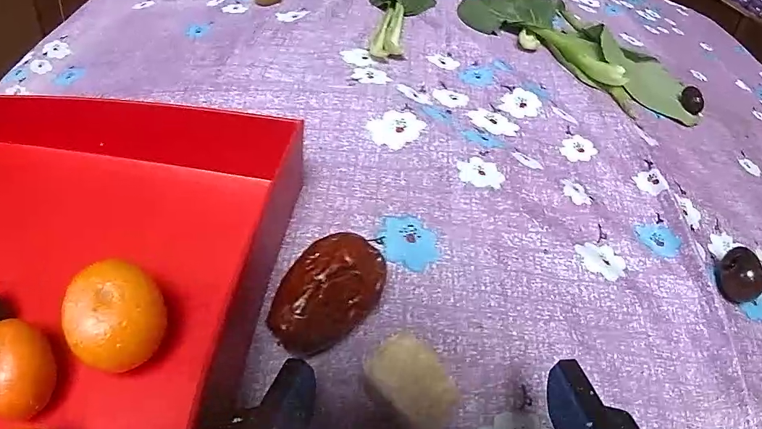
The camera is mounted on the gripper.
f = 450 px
Putting the wrinkled red-brown date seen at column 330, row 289 and the orange seen at column 113, row 306 in a lunchbox without changing their sideways order in the image, on which side does the wrinkled red-brown date end up: left or right? Answer: Right
Counting items across the picture from one side, which side, right or left, should you count from for the orange seen at column 113, row 306 to be counted after the wrinkled red-brown date? Answer: Right
The shallow red cardboard tray seen at column 145, row 185 would vanish from the frame earliest under a pan in which direction, right or left? Answer: Right
